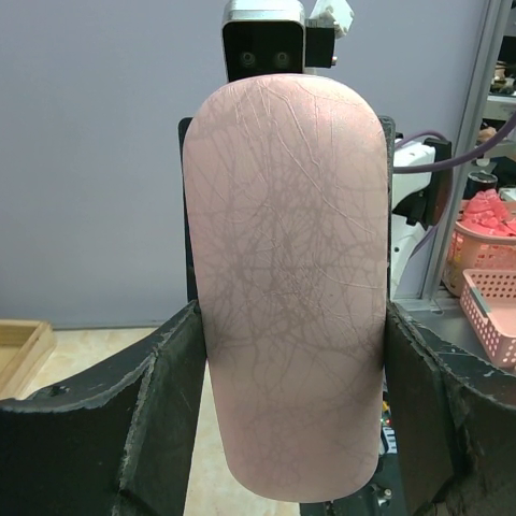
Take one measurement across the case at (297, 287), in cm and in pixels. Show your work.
Physical size ≈ 5.9 cm
Opposite edges: (198, 290), (386, 286)
Apparent size = sqrt((386 - 198)^2 + (290 - 286)^2) = 188 px
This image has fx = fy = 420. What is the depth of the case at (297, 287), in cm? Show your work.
Depth = focal length * physical size / apparent size = 420 * 5.9 / 188 = 13.2 cm
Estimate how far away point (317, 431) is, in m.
0.13
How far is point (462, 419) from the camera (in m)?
0.07
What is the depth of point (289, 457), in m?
0.14
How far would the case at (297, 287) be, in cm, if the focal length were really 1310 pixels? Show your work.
Depth = focal length * physical size / apparent size = 1310 * 5.9 / 188 = 41.1 cm
